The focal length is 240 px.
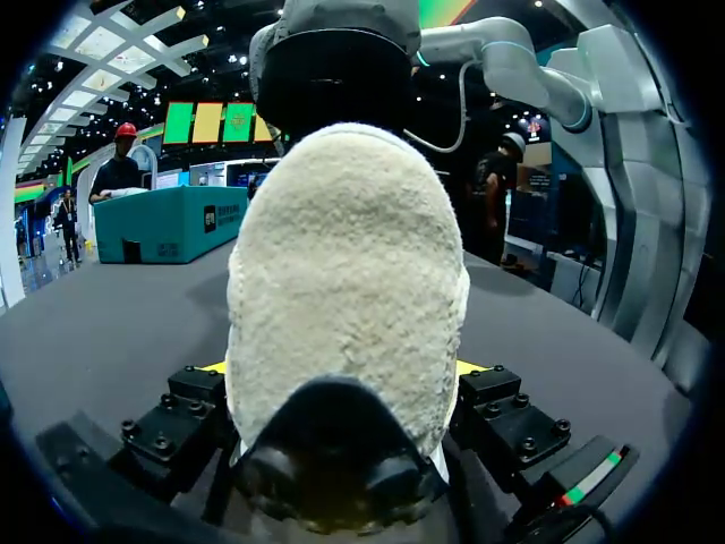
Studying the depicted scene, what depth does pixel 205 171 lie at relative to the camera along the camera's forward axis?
13.149 feet

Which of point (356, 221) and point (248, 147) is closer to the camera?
point (356, 221)

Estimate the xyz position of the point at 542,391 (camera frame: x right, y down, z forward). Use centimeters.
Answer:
(13.1, 8.4, 11.3)

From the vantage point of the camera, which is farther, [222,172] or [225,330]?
[222,172]

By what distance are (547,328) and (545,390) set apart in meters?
0.115

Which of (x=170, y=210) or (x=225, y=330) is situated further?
(x=170, y=210)

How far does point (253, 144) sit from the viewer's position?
179.12 inches

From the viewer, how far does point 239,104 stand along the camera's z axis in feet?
13.401

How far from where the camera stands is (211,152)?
13.723ft

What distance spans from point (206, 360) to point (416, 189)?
0.558 ft

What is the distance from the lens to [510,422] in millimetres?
47

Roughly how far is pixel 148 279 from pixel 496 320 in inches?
18.78

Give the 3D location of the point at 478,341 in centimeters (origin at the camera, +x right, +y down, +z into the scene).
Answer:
(10.8, 6.1, 18.4)

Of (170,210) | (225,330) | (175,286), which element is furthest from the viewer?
(170,210)

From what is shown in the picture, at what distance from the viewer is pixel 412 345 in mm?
53

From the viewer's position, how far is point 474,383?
6.7cm

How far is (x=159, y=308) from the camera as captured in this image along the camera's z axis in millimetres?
196

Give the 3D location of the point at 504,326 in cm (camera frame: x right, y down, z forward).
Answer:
(15.3, 5.7, 20.6)

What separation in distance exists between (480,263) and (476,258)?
41mm

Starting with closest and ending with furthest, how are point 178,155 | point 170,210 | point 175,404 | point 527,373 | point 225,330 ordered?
1. point 175,404
2. point 527,373
3. point 225,330
4. point 170,210
5. point 178,155

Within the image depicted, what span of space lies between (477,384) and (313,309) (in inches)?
2.32

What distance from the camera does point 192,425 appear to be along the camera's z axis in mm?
44

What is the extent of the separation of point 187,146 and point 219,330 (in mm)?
5914
